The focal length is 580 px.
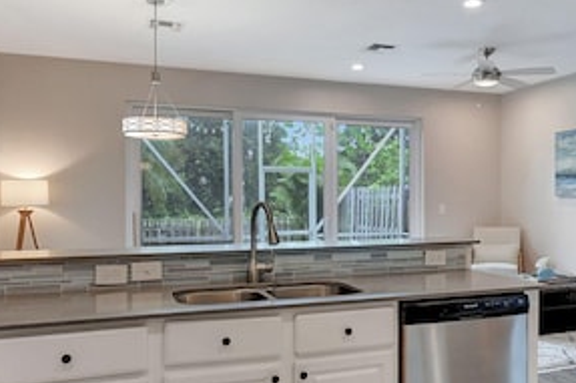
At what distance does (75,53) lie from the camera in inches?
222

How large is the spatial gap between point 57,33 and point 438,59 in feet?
11.2

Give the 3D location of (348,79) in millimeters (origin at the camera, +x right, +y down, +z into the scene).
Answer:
(725, -1304, 6636)

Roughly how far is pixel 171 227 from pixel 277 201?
120 centimetres

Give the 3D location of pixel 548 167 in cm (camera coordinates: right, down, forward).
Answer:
(309, -29, 650)

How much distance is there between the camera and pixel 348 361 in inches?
87.1

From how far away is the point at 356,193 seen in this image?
6.95 meters

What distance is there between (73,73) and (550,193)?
5.32 meters

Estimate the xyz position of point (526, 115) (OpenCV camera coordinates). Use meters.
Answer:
(2.97, -0.95, 6.87)

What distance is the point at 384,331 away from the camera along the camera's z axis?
2.26 meters

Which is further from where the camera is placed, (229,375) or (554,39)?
(554,39)

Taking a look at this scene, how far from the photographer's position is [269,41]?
5055 millimetres

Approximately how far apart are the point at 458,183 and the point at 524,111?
47.5 inches

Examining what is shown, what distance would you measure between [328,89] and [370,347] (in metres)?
4.81

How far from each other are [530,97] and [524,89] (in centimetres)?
16

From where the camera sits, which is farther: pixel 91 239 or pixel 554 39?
pixel 91 239

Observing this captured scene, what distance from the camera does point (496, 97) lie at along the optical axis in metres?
7.33

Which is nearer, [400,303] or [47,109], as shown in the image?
[400,303]

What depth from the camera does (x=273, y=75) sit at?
254 inches

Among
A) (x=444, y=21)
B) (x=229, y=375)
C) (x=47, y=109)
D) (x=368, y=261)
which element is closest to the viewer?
(x=229, y=375)

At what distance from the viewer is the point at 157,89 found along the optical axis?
6.09 meters

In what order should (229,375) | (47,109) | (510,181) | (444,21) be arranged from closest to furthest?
(229,375)
(444,21)
(47,109)
(510,181)

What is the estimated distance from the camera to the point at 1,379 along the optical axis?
6.14 ft
